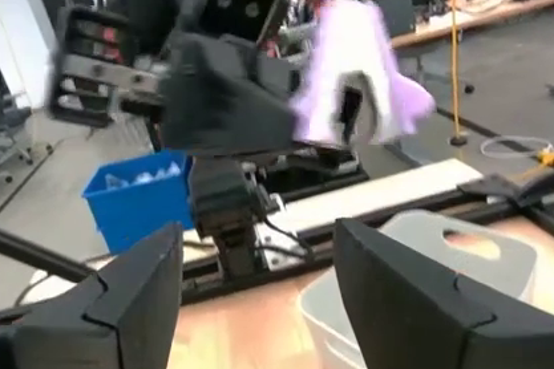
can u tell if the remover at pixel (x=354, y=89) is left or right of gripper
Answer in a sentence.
Measured against the claw, the remover at pixel (x=354, y=89) lies right.

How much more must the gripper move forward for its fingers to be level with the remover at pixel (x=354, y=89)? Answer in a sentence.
Along the tool axis, the remover at pixel (x=354, y=89) sits beyond the tool tip by 5.3 cm.

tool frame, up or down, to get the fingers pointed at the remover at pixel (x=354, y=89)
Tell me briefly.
Go up.

